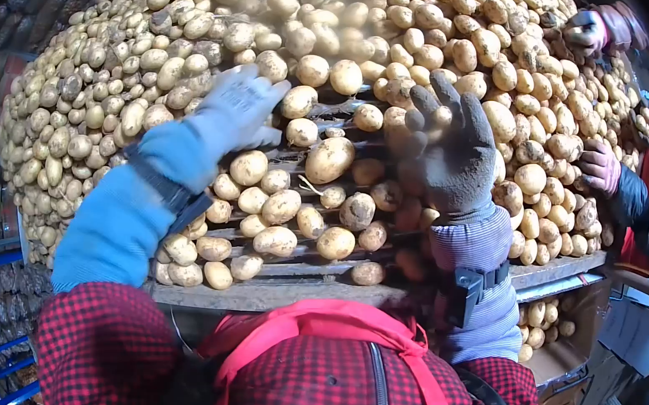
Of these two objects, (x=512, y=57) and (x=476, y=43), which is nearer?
(x=476, y=43)

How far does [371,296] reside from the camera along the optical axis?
0.33m

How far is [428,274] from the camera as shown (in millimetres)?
337

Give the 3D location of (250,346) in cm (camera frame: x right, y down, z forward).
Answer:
(-5.4, 10.7, 16.3)

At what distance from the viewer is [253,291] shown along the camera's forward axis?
1.171 ft

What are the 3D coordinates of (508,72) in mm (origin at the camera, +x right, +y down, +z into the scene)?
(270, -196, 266)

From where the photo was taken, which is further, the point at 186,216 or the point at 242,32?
the point at 242,32

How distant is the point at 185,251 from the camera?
1.137 feet

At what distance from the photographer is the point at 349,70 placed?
1.105ft

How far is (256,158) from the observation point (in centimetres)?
35.8

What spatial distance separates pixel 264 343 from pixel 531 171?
1.339 feet

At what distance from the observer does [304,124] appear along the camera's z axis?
35.0 cm

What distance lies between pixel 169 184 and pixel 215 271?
185mm

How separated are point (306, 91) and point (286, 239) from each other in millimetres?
212

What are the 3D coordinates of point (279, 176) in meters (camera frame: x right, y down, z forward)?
(-0.062, -0.036, 0.354)

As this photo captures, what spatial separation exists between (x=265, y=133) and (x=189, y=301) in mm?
293

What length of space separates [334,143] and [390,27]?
229 millimetres

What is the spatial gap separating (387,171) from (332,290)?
0.609ft

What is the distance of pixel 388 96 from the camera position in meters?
0.33

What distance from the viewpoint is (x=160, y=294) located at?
1.184ft

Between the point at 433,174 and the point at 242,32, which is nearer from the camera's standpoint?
the point at 433,174
